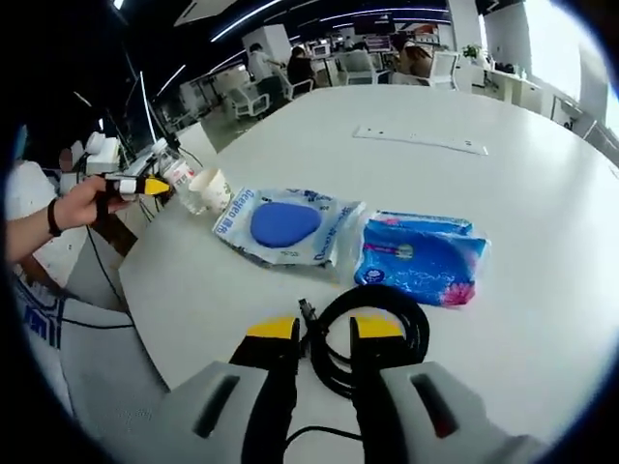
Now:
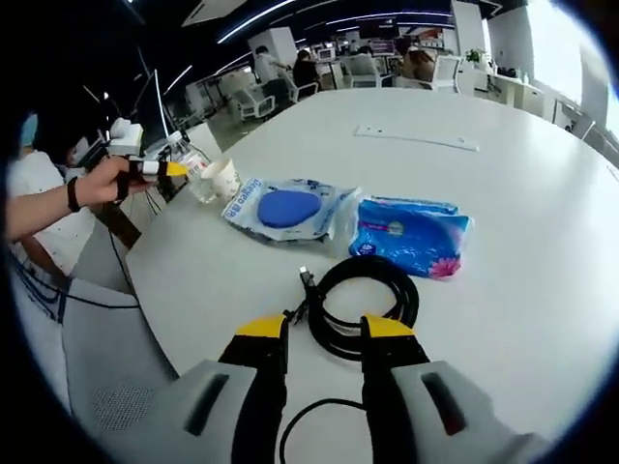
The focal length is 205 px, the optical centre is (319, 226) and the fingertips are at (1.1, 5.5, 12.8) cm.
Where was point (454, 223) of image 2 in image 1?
[469, 247]
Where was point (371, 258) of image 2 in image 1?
[379, 288]
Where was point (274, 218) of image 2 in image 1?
[268, 237]
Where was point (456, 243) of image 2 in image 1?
[472, 268]
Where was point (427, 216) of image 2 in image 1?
[439, 237]
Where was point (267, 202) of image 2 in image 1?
[261, 216]
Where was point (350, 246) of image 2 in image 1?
[355, 274]
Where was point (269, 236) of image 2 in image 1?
[263, 258]
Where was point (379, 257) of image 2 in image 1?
[388, 287]
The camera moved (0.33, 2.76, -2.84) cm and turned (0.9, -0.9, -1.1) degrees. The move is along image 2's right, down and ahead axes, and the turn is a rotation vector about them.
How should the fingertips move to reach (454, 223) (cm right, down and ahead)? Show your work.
In image 1: (469, 247)
Lens distortion: too large to triangulate
Depth ~ 18.5 cm
Right of the camera ~ 14.5 cm
Down from the camera ~ -0.3 cm
Offset = (right, down, depth) - fingertips = (14.5, -0.3, 18.5) - (1.1, 5.5, 12.8) = (13.4, -5.8, 5.7) cm
Would closing now pinch that exact spot? no
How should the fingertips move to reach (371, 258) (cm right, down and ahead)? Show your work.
In image 1: (379, 288)
Lens distortion: too large to triangulate
Depth ~ 20.4 cm
Right of the camera ~ 5.4 cm
Down from the camera ~ 3.3 cm
Offset = (right, down, depth) - fingertips = (5.4, 3.3, 20.4) - (1.1, 5.5, 12.8) = (4.3, -2.2, 7.6) cm
Would closing now pinch that exact spot? no
